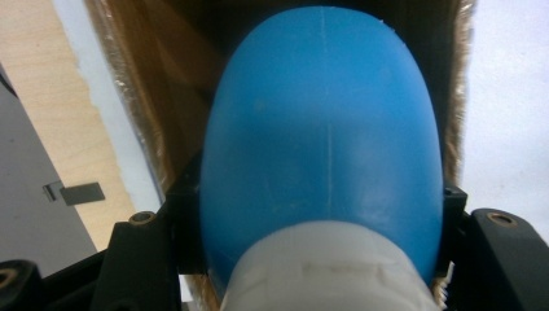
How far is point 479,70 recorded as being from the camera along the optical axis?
23.2 cm

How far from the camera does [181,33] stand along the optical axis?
0.135 m

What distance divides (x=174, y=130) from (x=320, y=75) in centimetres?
4.9

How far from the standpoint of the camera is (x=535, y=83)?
0.235 meters

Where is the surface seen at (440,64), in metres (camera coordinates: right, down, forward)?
(0.051, -0.028, 0.085)

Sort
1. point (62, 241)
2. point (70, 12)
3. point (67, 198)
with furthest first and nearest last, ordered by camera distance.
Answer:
point (62, 241), point (67, 198), point (70, 12)

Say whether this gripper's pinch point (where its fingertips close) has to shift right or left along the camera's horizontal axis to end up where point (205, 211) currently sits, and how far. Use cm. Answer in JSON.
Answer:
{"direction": "left", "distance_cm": 2.8}

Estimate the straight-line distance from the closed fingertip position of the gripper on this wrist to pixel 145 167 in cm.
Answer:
21.2

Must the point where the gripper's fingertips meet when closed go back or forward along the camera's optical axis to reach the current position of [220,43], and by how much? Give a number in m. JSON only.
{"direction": "forward", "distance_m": 0.110}

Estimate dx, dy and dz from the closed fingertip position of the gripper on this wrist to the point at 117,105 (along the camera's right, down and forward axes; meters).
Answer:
(-0.152, -0.053, 0.139)

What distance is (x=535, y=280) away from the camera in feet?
0.183

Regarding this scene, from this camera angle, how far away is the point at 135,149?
0.879 feet

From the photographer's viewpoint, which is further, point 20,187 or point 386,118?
point 20,187

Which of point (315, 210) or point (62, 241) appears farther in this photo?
point (62, 241)

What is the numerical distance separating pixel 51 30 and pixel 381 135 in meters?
0.304

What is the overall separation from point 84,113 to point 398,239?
0.987 ft

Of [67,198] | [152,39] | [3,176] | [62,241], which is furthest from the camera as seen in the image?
[62,241]

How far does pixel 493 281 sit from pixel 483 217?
20mm

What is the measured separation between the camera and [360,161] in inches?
2.65

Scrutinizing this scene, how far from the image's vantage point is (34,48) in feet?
0.827

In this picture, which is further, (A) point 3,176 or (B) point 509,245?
(A) point 3,176

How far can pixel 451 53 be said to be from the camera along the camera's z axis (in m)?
0.079

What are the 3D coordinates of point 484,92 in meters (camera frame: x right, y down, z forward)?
(0.180, -0.054, 0.238)

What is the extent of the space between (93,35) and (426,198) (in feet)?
0.894

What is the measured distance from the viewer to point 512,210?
0.278 m

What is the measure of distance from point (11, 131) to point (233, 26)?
1.166m

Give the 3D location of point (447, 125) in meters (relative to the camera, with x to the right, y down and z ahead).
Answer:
(0.052, -0.009, 0.084)
